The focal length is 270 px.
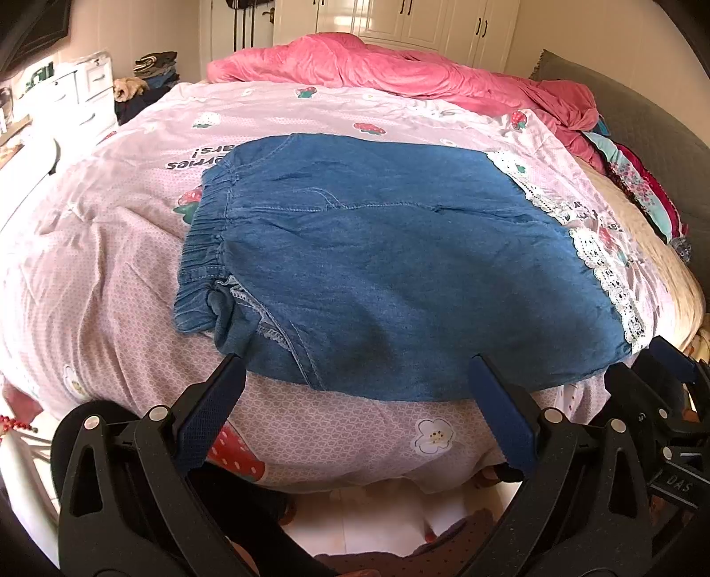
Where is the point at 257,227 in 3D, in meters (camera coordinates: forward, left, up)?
(0.200, 0.076, 0.043)

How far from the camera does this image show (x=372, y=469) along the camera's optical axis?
0.16m

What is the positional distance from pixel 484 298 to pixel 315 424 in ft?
0.50

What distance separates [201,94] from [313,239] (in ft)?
2.26

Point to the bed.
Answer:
(111, 266)

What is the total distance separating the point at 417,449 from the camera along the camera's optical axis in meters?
0.16

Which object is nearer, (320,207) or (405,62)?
(320,207)

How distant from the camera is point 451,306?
0.19 m

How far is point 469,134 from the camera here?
0.51 meters

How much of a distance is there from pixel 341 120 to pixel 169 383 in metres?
0.48

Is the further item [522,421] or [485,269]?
[485,269]

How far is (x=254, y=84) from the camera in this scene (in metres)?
0.55

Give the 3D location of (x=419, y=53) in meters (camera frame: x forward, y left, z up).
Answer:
(1.067, -0.354, 1.252)

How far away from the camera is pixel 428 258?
0.21m

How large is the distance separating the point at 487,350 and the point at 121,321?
0.901ft

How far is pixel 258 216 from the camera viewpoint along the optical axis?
0.689ft

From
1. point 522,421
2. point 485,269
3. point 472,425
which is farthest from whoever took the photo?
point 485,269

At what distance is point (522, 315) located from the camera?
19.4 centimetres
